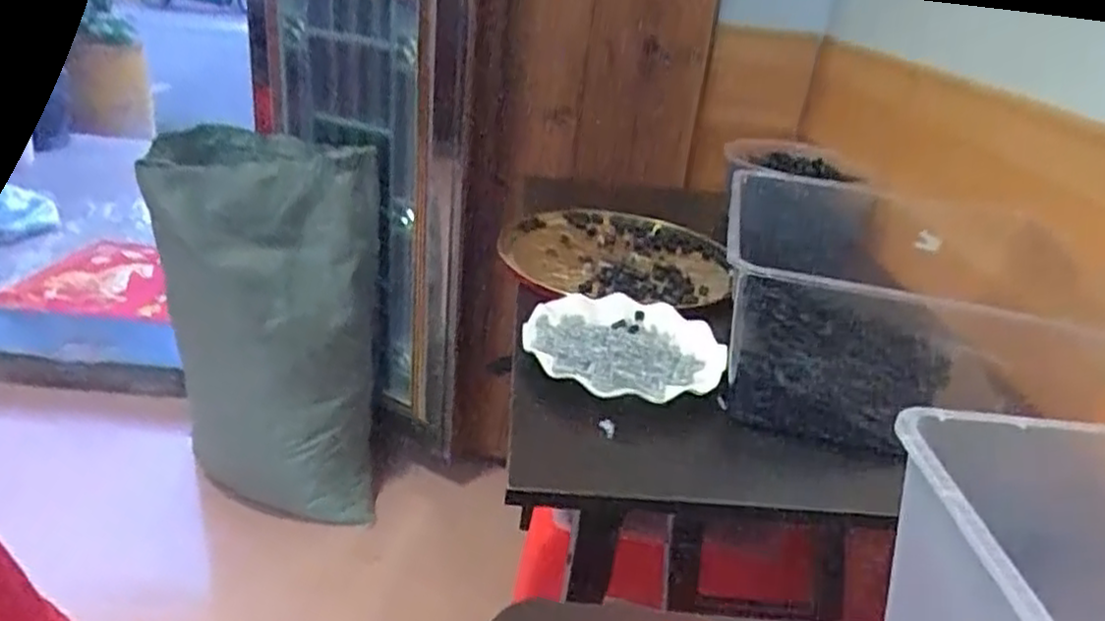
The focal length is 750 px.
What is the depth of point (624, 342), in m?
0.694
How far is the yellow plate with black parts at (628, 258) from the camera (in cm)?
94.7
